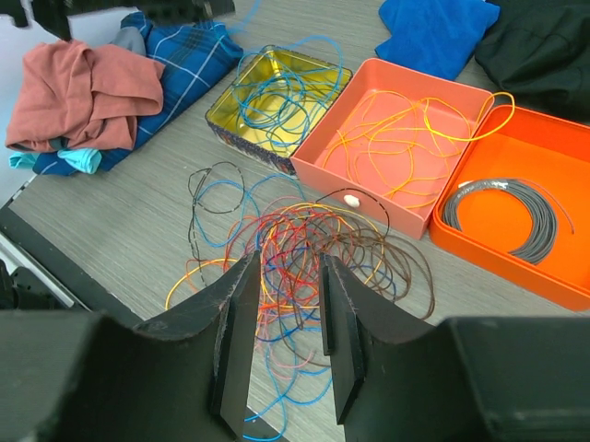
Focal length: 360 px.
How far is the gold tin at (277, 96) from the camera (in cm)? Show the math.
True size ≈ 18.0 cm
Opposite edges: (245, 152), (303, 54)
Size in the image = √((303 − 245)² + (152 − 54)²) = 114 px
Depth = focal length × true size / size in the image = 360 × 18.0 / 114 = 56.8 cm
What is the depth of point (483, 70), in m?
0.52
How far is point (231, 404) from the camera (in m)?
0.09
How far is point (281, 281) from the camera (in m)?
0.46
